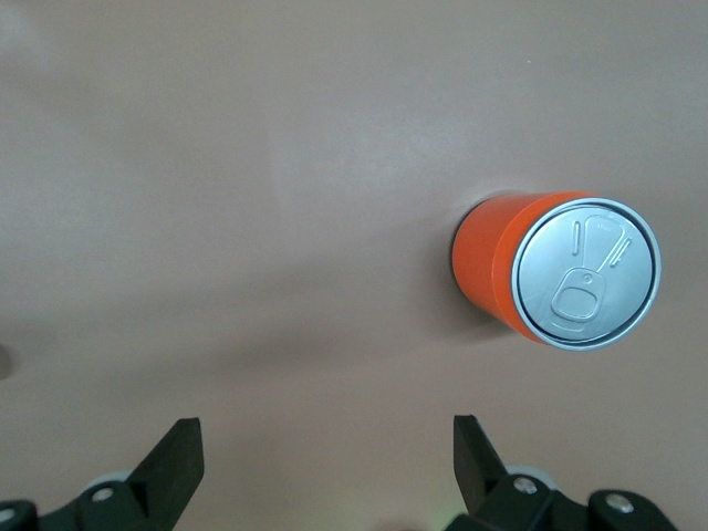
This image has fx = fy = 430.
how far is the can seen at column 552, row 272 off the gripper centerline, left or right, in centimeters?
right by 22.0 cm
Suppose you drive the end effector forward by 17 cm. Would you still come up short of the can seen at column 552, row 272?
yes
